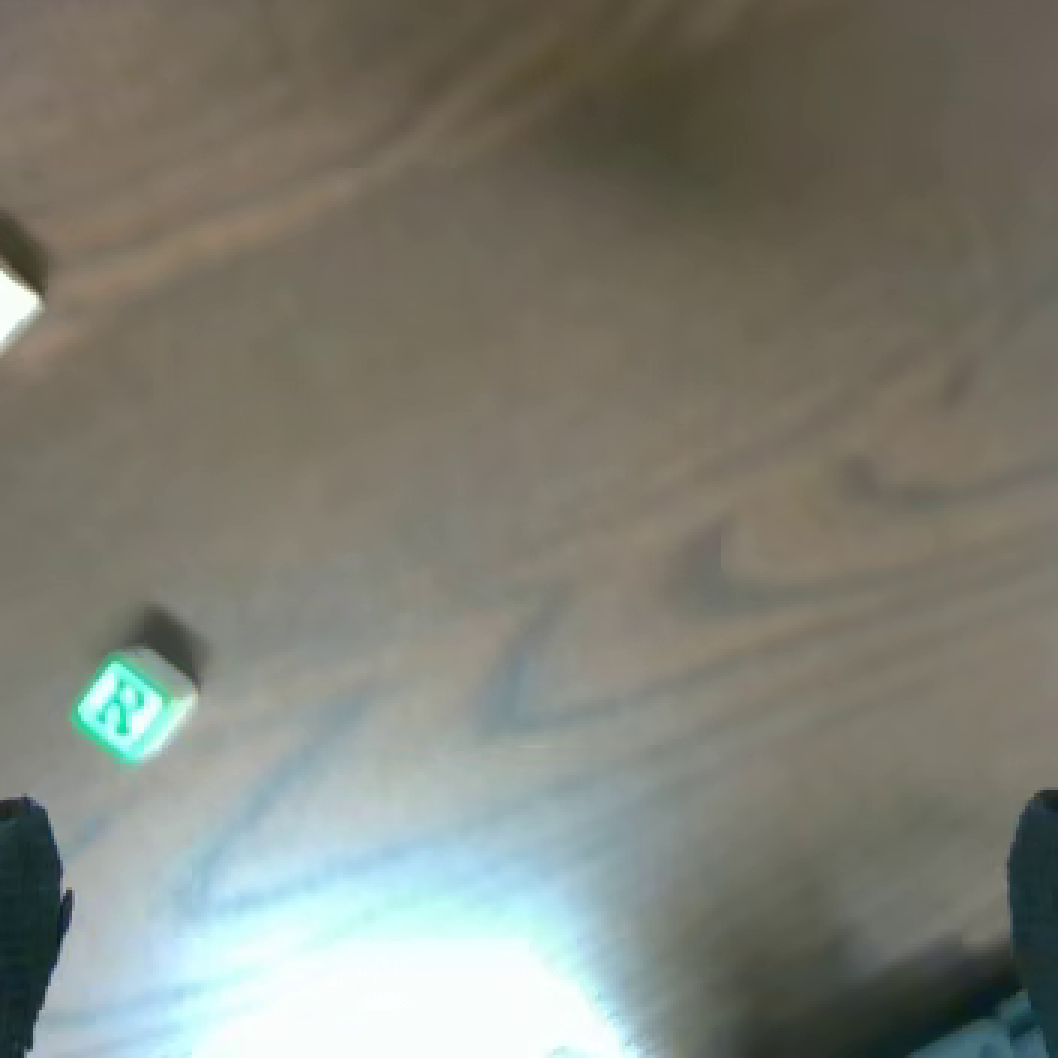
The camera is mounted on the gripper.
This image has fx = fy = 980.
What does the gift-picture cube at (130, 710) measure across, in cm? About 3.4 cm.
